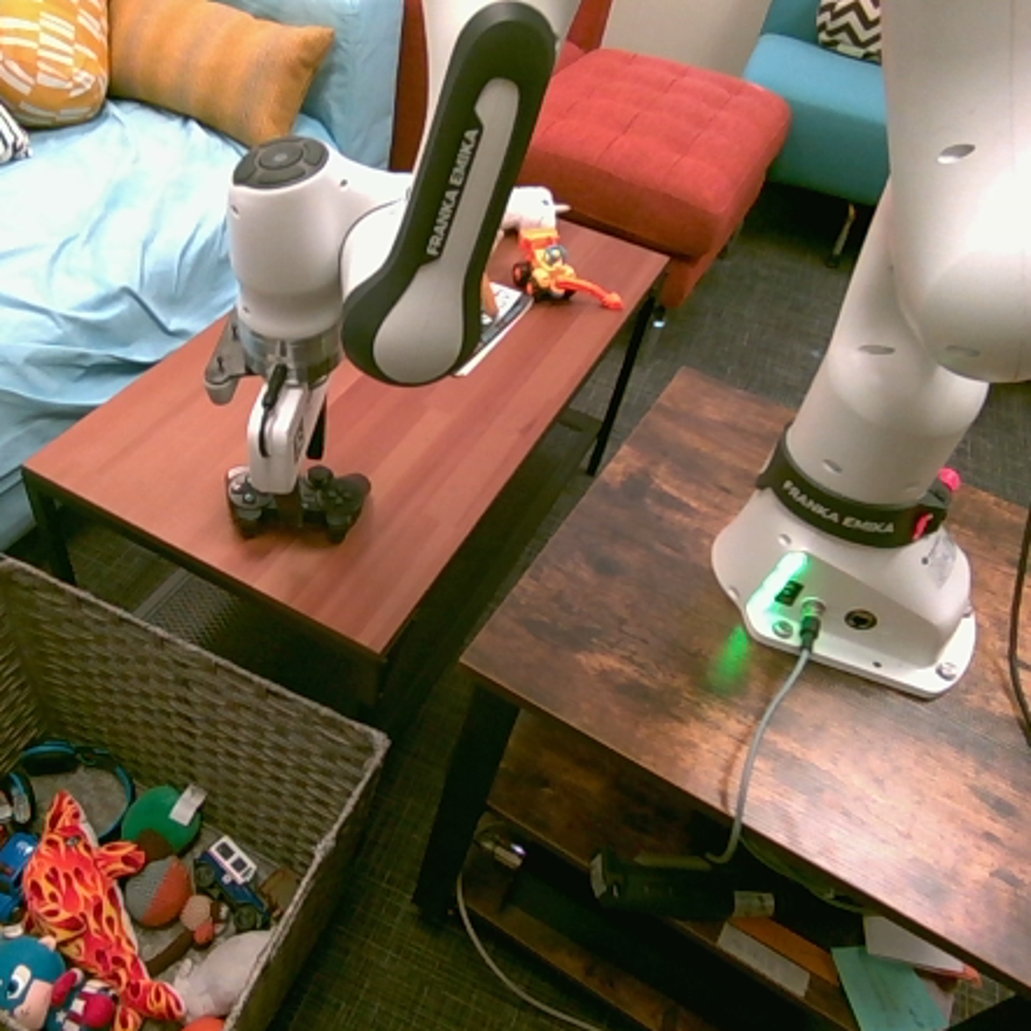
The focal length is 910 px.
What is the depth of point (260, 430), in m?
0.713
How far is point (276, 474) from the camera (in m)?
0.753
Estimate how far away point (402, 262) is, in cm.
58.7
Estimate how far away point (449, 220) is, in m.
0.568
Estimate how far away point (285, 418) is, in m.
0.729
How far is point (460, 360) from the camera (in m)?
0.637
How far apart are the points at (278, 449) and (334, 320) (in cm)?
11.1
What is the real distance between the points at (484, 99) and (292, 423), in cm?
29.5
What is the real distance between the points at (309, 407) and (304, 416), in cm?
1.2
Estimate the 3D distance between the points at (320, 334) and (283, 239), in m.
0.093
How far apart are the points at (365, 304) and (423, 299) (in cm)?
4.0
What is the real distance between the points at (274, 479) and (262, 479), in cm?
1.0
